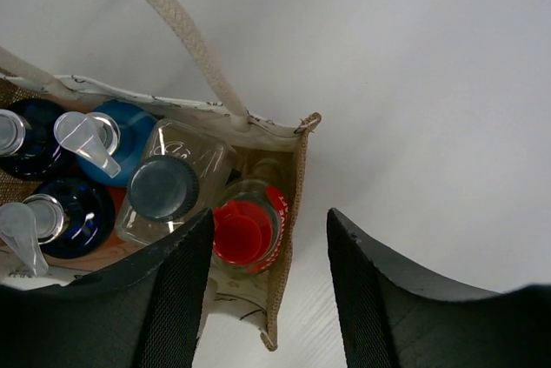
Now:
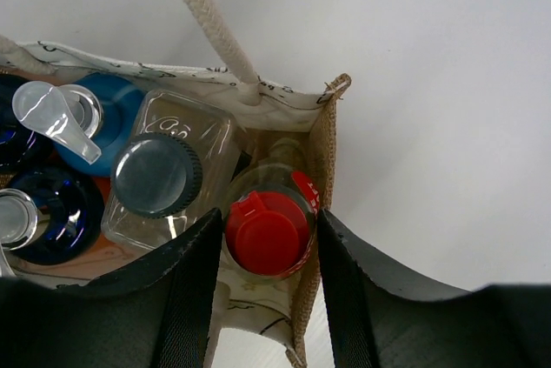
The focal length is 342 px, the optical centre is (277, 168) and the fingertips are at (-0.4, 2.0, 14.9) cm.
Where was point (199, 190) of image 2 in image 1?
[196, 202]
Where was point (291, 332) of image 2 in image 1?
[265, 320]
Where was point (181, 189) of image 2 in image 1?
[182, 200]
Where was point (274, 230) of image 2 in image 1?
[242, 230]
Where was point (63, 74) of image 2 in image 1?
[86, 99]
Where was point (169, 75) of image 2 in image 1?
[176, 105]
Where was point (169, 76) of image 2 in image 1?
[175, 106]
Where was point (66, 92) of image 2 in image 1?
[94, 120]
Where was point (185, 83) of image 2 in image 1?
[188, 111]
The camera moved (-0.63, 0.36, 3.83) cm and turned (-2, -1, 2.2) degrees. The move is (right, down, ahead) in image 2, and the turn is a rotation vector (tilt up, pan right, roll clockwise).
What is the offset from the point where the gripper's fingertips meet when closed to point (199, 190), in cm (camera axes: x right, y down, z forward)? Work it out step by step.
Same point in image 1: (196, 202)
Lens distortion: small
Corrected for the turn = (196, 202) rotated by (2, 1, -2.2) degrees = (204, 193)
Parallax in x = 204 - 199 = 5 px, too small to triangulate
Depth ~ 14.6 cm
Right of the camera = (x - centre x) * depth / focal length = (199 - 277) * 14.6 / 342 = -3.3 cm
Down from the camera = (y - centre y) * depth / focal length = (190 - 168) * 14.6 / 342 = 0.9 cm
Offset = (right, down, depth) - fingertips = (-3.3, 0.9, 14.6) - (-0.4, 2.0, 14.9) = (-2.9, -1.1, -0.3) cm
Is that point where the fingertips would close? maybe
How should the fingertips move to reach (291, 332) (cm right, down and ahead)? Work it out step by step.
Same point in image 1: (265, 320)
Lens distortion: small
Corrected for the turn = (265, 320) rotated by (2, 1, -2.2) degrees = (277, 306)
Parallax in y = 306 - 332 = -26 px
Pixels from centre = 306 - 168 = 138 px
Depth = (focal length * move down - pixels from centre * move ahead) / parallax = (342 * 0.36 - 138 * 3.83) / (-26) = (123.12 - 528.54) / (-26) = -405.42 / (-26) = 15.6 cm
Right of the camera = (x - centre x) * depth / focal length = (291 - 277) * 15.6 / 342 = 0.6 cm
Down from the camera = (y - centre y) * depth / focal length = (332 - 168) * 15.6 / 342 = 7.5 cm
Offset = (right, down, depth) - fingertips = (0.6, 7.5, 15.6) - (-0.4, 2.0, 14.9) = (1.0, 5.5, 0.7) cm
Is that point where the fingertips would close? no
